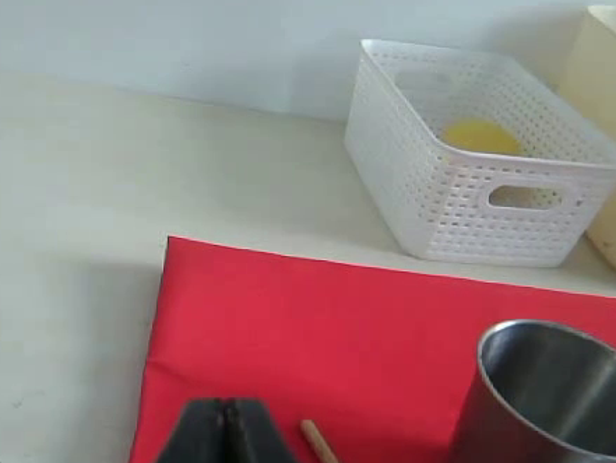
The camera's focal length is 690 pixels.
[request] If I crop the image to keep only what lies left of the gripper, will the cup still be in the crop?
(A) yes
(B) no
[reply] B
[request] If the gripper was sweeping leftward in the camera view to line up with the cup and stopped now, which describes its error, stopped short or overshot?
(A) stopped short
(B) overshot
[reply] B
